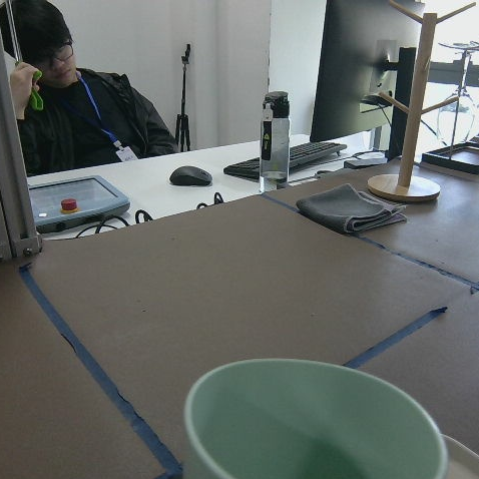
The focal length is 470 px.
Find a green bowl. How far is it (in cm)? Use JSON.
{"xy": [276, 420], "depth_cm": 17.3}
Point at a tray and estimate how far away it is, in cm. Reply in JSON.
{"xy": [472, 157], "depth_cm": 103.5}
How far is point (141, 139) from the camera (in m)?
1.62
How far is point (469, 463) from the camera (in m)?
0.31
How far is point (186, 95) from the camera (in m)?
2.75
